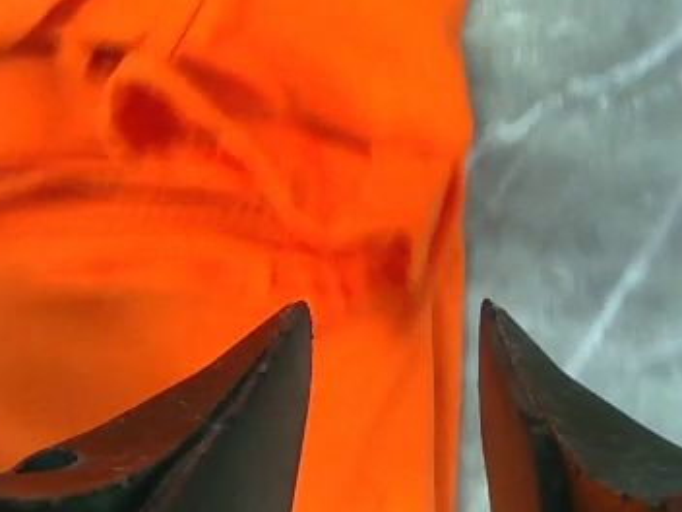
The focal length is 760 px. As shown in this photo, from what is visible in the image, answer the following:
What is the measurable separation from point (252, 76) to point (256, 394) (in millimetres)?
104

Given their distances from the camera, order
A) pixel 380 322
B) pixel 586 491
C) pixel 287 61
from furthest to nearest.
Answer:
1. pixel 380 322
2. pixel 287 61
3. pixel 586 491

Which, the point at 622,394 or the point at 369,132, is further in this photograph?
the point at 622,394

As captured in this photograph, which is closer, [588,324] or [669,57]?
[669,57]

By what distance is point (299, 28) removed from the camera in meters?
0.185

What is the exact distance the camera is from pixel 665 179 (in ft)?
0.664

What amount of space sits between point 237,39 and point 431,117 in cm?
5.1

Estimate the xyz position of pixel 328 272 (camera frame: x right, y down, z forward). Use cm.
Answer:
(-0.3, 0.4, 20.4)

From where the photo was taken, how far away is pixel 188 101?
18.6 cm

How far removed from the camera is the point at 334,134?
19.3 cm

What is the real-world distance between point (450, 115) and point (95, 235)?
9.9 cm

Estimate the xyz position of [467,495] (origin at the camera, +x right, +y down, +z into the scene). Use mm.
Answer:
(40, 76, 241)

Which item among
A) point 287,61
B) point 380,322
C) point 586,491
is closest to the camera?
point 586,491

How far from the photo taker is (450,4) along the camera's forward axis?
0.611 feet

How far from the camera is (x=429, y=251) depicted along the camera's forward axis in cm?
19.9

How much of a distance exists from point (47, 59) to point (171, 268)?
6.1 cm

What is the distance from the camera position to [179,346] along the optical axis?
0.728ft

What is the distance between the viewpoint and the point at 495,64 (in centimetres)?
19.8

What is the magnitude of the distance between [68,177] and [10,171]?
1.6cm

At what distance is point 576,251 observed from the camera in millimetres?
212

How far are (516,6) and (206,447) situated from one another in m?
0.151

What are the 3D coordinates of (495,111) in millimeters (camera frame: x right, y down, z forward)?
(42, -39, 202)
